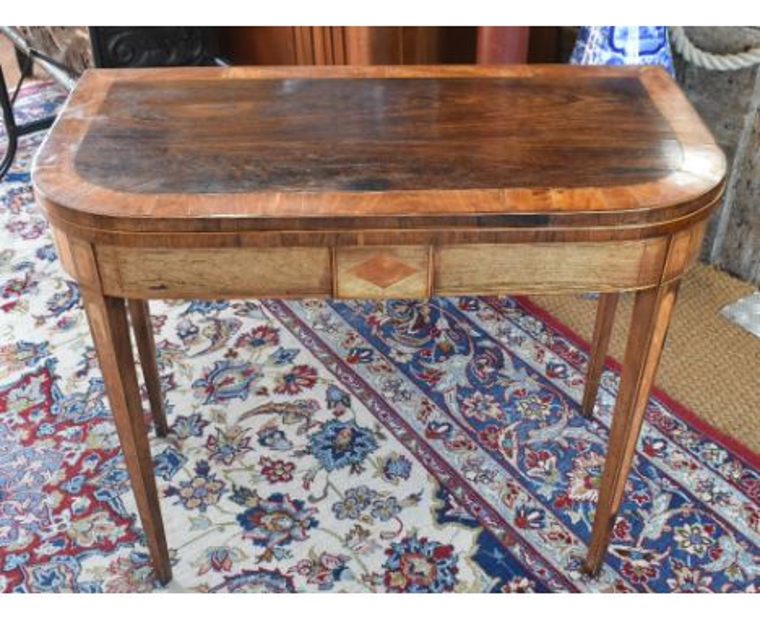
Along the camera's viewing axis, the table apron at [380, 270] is 182.7 cm out.
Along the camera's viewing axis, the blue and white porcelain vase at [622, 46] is 269.6 cm out.
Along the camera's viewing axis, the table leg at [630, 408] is 198.6 cm out.
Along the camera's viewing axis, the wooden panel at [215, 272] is 181.8 cm out.
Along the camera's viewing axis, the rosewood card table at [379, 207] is 177.0 cm out.
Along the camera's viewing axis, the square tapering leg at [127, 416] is 197.5 cm out.
